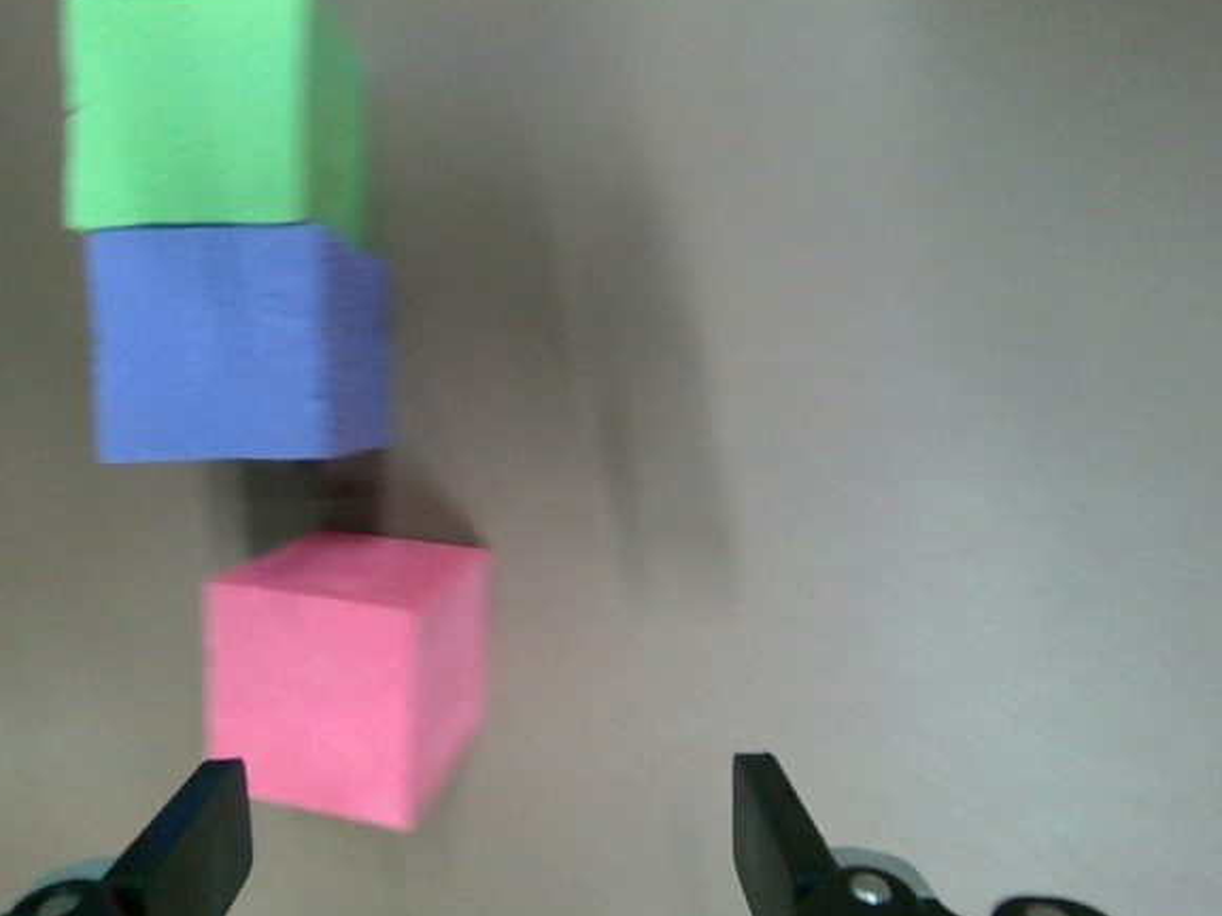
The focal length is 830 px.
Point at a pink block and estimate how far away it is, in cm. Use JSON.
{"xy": [347, 676], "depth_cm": 20.2}
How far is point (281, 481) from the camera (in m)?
0.27
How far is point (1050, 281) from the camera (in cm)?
21.6
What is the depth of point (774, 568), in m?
0.24
